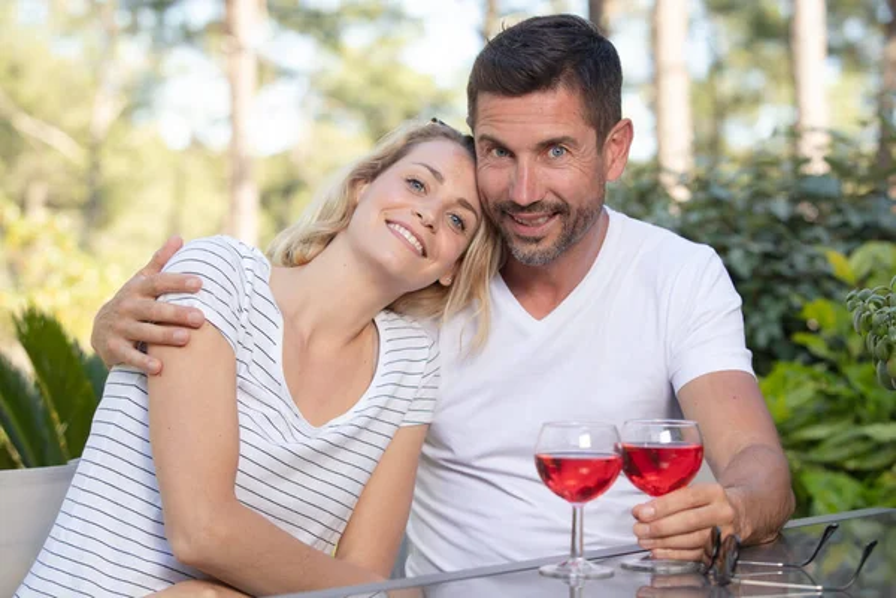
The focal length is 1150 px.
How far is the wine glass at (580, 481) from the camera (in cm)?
189.9
